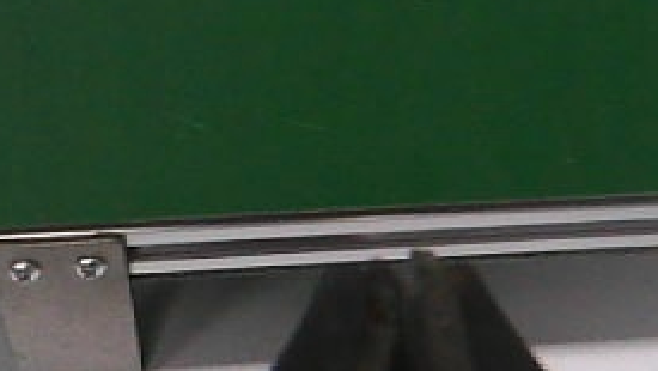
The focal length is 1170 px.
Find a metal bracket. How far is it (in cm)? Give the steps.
Location: (63, 295)
Edges: (2, 314), (133, 304)
Span in pixels = √((133 - 2)² + (314 - 304)²) = 131 px
Real span ≈ 3.3 cm
Distance from the camera = focal length × real span / span in pixels = 1170 × 3.3 / 131 = 29.5 cm
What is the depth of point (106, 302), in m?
0.307
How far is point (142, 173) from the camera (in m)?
0.301
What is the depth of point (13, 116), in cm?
31.1
